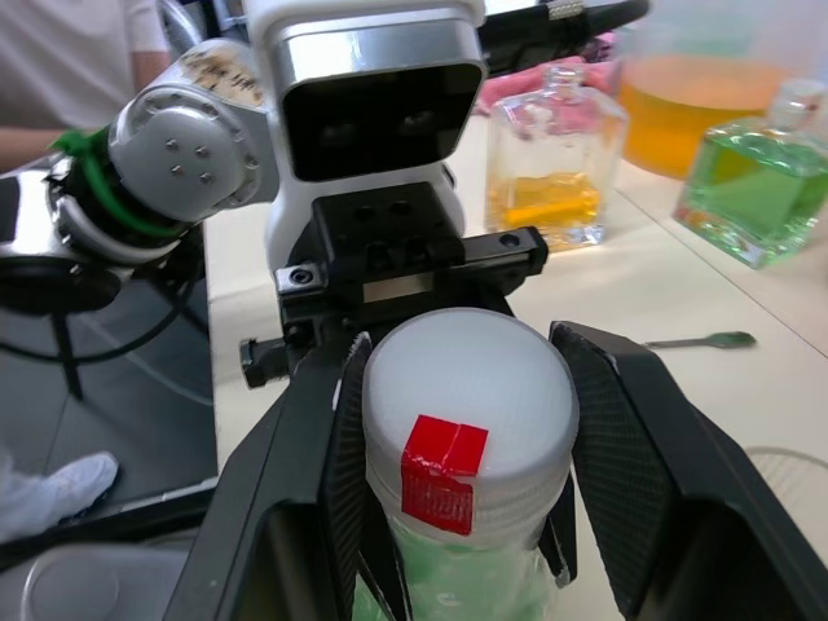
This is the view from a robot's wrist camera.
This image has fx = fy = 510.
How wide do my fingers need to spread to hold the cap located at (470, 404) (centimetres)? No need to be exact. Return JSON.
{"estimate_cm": 3}
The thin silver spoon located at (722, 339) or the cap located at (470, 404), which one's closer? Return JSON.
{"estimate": "cap"}
